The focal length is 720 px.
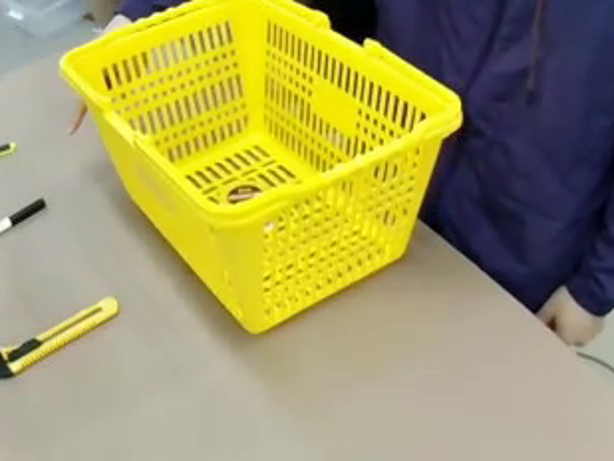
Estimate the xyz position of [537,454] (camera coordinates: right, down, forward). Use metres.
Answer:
(0.202, 0.183, 0.577)

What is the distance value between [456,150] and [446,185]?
1.78 inches

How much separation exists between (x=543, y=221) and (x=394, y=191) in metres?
0.188

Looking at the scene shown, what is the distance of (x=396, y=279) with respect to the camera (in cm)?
72.8

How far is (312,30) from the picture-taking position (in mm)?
747

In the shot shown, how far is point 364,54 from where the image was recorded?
690 millimetres

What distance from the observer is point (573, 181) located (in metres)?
0.688

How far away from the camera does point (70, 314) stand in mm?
704

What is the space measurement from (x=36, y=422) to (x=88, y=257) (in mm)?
215

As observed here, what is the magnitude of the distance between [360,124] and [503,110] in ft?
0.482

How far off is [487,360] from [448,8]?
1.128 ft

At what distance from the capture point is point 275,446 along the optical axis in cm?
58.9

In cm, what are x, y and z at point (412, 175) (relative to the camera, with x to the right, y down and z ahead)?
(9.3, -4.9, 63.1)

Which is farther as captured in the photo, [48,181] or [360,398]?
[48,181]

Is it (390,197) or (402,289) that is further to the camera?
(402,289)

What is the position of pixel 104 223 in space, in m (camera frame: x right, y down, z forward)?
(-0.231, -0.011, 0.807)

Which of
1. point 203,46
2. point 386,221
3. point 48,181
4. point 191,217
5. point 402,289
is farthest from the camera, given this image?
point 48,181

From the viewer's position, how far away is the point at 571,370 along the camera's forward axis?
25.24 inches

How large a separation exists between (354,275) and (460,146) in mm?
183

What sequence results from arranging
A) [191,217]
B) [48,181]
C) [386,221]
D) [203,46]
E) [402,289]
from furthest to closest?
[48,181]
[203,46]
[402,289]
[386,221]
[191,217]

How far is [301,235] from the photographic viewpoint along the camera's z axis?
59.3 centimetres

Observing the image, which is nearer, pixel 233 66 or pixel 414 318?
pixel 414 318

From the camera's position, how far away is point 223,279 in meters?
0.638
